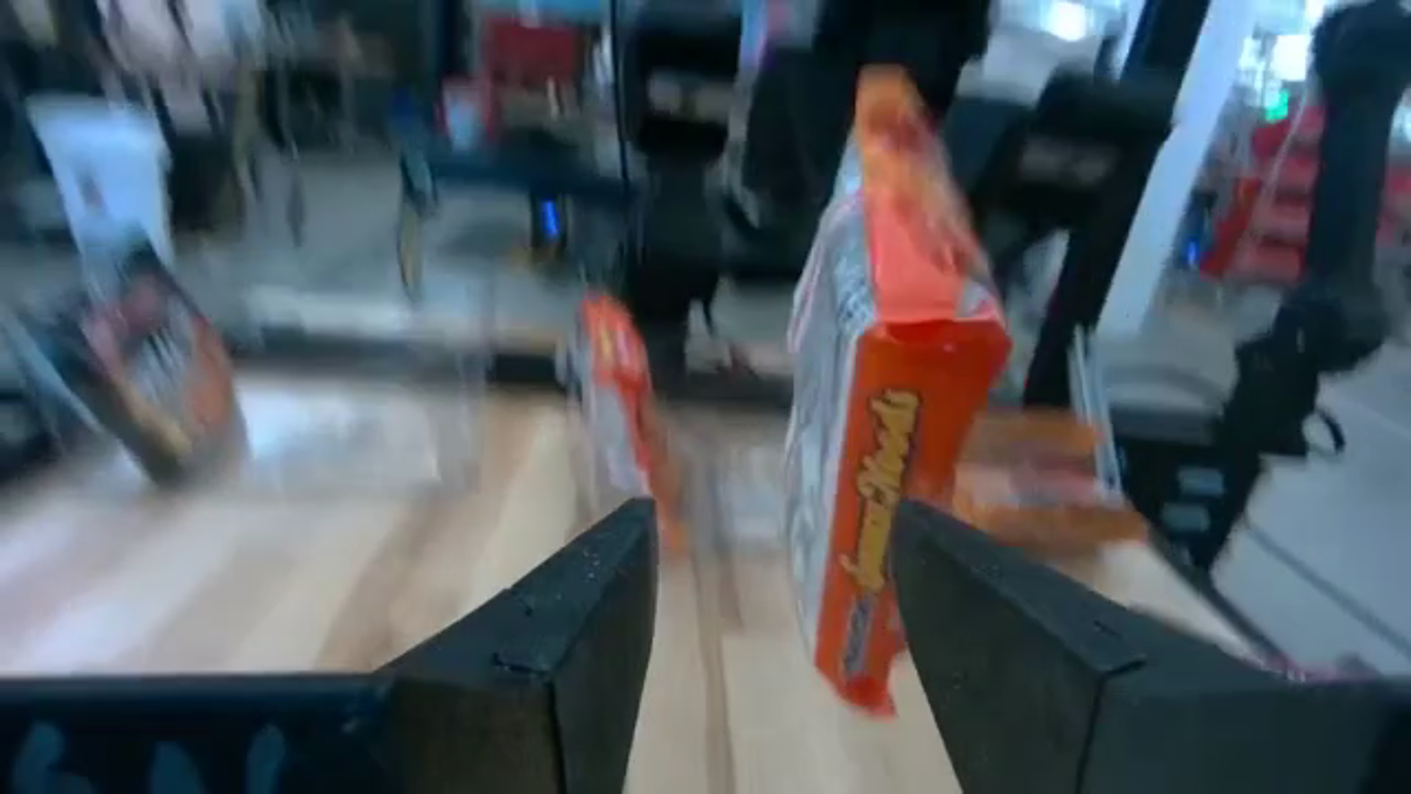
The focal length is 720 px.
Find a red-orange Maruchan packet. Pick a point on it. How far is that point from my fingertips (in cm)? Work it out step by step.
Where the fingertips would meet: at (778, 528), depth ≈ 11.0 cm
Red-orange Maruchan packet: at (614, 378), depth ≈ 38.7 cm
Forward = object depth − fingertip depth = 38.7 − 11.0 = 27.7 cm
Right of the fingertips ≈ -6.3 cm
Down from the fingertips ≈ -3.3 cm
Straight-line distance = √(forward² + right² + down²) = √(27.7² + (-6.3)² + (-3.3)²) = 28.6 cm
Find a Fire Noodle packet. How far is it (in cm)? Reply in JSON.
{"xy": [124, 360], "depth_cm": 40.4}
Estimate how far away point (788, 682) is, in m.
0.34
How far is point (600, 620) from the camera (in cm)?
7.3
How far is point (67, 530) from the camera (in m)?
0.37
